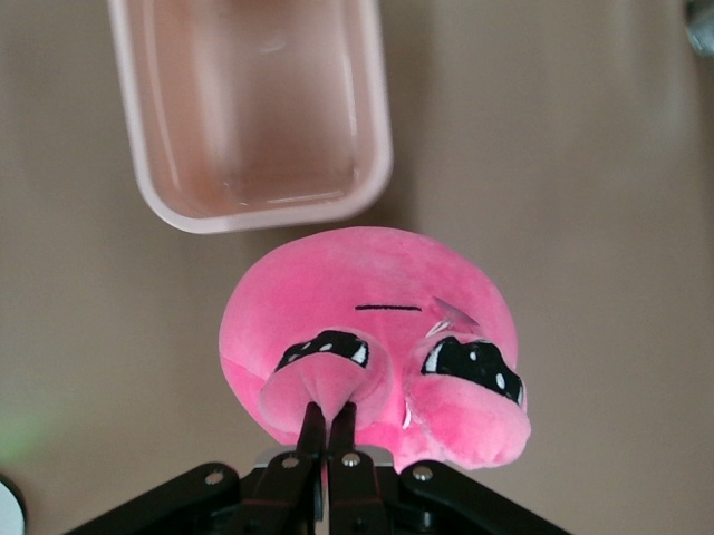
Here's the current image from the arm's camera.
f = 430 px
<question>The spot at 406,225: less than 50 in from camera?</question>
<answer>yes</answer>
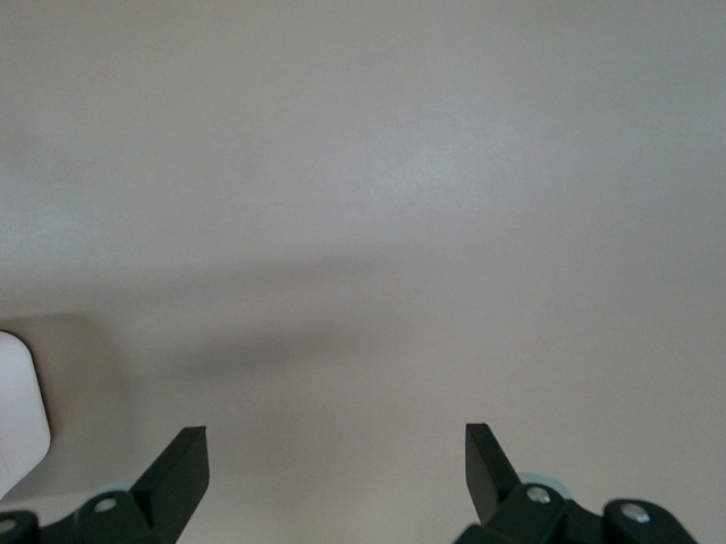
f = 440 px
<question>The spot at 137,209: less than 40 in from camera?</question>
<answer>yes</answer>
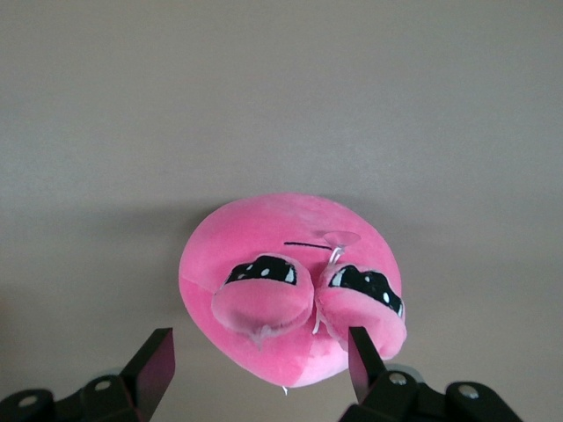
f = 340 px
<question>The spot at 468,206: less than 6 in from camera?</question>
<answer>no</answer>
